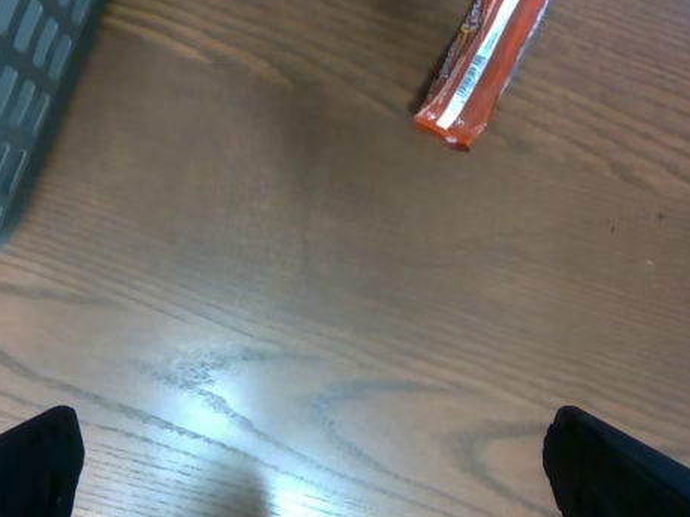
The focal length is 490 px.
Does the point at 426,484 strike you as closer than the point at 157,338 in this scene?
No

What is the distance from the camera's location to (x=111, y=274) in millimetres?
333

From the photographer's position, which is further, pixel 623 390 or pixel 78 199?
pixel 623 390

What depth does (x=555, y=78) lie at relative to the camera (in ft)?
1.220

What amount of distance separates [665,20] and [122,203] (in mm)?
424

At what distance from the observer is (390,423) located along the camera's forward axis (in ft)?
1.181

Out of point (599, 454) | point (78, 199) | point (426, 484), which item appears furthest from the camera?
point (426, 484)

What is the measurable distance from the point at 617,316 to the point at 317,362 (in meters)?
0.229

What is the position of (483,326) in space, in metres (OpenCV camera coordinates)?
(0.101, 0.051, 0.368)

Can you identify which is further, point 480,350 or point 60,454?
point 480,350

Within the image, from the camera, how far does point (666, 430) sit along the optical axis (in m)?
0.388

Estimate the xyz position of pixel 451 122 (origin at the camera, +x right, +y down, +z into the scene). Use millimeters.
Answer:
(72, -92, 338)

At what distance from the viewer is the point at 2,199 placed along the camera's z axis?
281 millimetres

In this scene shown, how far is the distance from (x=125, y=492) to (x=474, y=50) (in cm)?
39.3

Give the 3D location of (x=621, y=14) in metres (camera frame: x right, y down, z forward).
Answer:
(0.206, -0.183, 0.378)

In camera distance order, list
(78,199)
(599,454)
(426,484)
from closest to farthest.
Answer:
(599,454)
(78,199)
(426,484)

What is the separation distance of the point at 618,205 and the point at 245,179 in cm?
27.8

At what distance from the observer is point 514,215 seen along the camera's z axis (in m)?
0.369

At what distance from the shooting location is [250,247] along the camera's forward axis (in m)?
0.345

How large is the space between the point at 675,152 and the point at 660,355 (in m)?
0.154

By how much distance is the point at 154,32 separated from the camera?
333mm

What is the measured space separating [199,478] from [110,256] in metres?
0.172

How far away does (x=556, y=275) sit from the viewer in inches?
14.74
